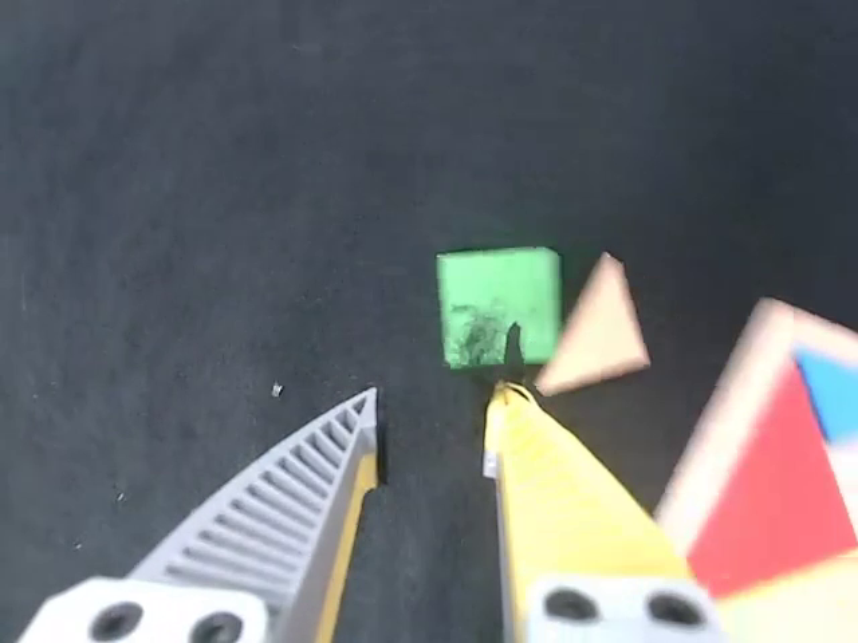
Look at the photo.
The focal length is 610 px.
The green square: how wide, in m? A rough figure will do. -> 0.04
